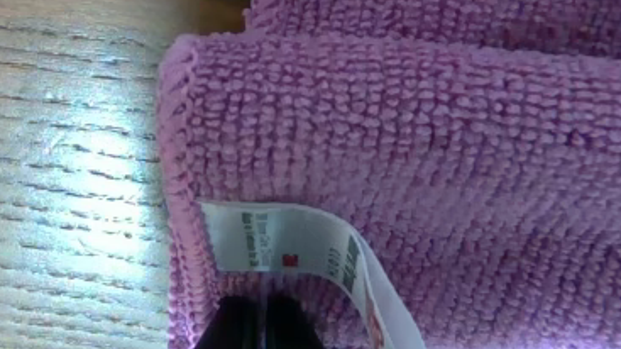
Depth estimate for the white tag @ (305,239), please. (in mm) The white tag @ (305,239) is at a depth of 78mm.
Please tell me the depth of the surface at (286,75) as seen from the camera. (in mm) The surface at (286,75) has a depth from the camera of 67mm.
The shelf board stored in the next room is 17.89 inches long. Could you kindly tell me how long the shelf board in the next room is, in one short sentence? The shelf board is 17.89 inches long.
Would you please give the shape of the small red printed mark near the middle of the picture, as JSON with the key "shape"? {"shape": "rectangle"}
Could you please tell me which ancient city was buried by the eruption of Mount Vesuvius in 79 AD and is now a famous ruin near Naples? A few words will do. The city of Pompeii
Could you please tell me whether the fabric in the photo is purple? Yes, it's purple.
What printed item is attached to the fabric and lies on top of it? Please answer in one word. Tag
